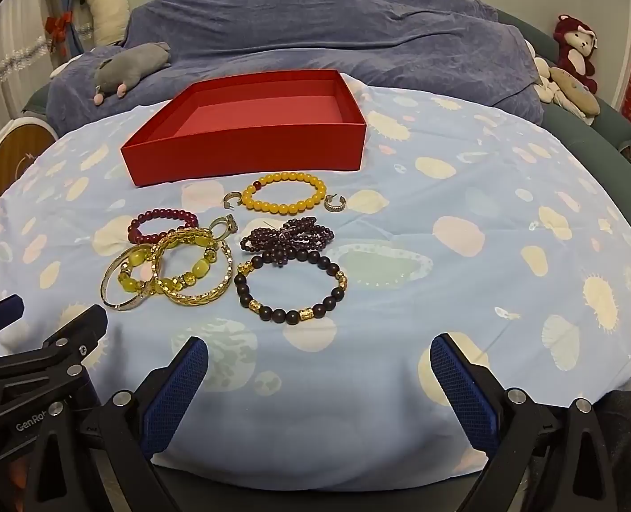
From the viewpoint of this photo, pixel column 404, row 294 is 6.6 in away.
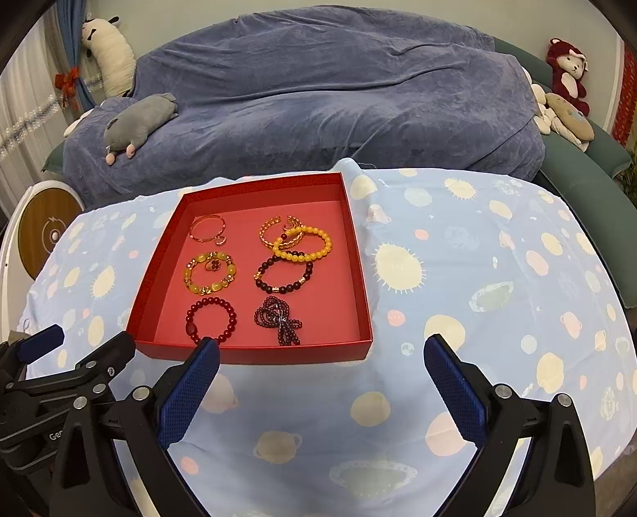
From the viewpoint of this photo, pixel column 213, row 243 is 13.2 in away.
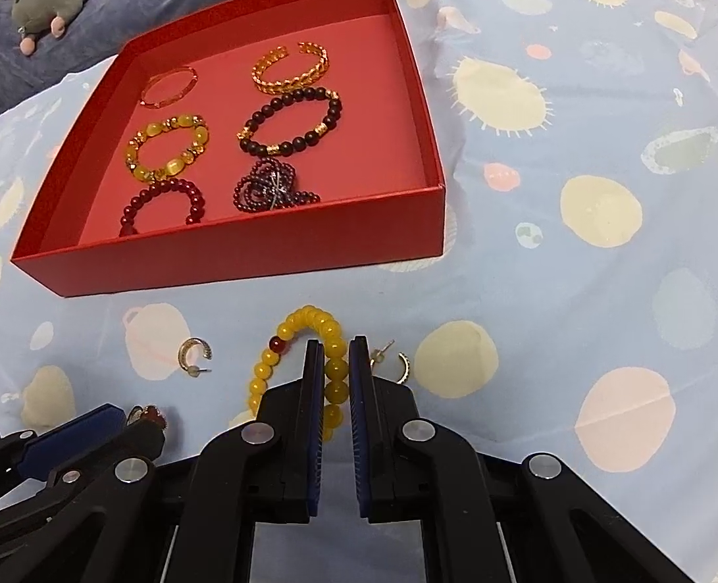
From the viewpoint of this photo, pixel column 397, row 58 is 9.9 in away.
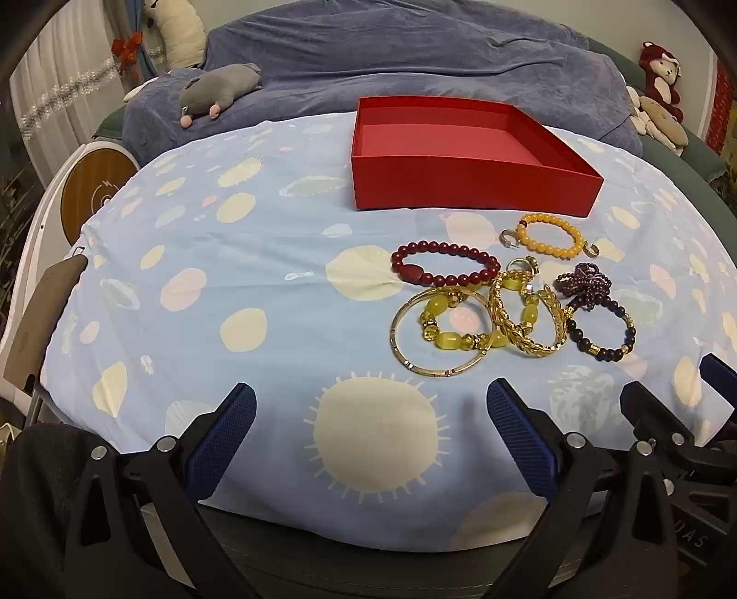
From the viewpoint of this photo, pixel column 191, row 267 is 8.2 in away.
